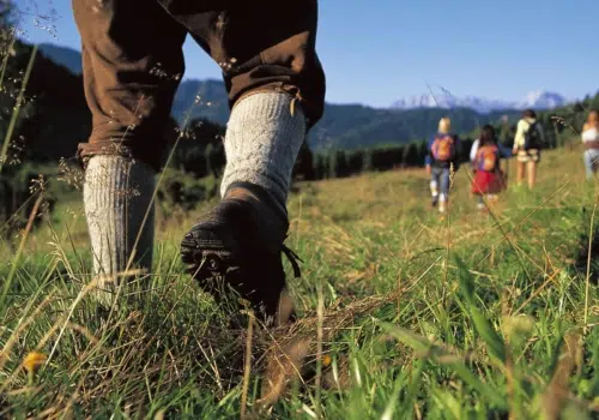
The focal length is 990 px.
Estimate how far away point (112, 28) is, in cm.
182.4
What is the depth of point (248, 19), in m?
1.78
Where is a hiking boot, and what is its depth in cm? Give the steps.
Location: (243, 252)
Endpoints: (224, 195), (273, 325)
Size in pixels = √((273 - 224)² + (325 - 195)²) = 139 px
Physical size ≈ 22.3 cm
Distance from the camera = focal length × physical size / size in pixels = 990 × 22.3 / 139 = 158.8 cm
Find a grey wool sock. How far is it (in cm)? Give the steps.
Location: (264, 143)
Endpoints: (259, 185), (272, 91)
Size in pixels = √((272 - 259)² + (185 - 91)²) = 95 px
Physical size ≈ 16.5 cm
Distance from the camera = focal length × physical size / size in pixels = 990 × 16.5 / 95 = 171.9 cm
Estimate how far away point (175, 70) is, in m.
1.89
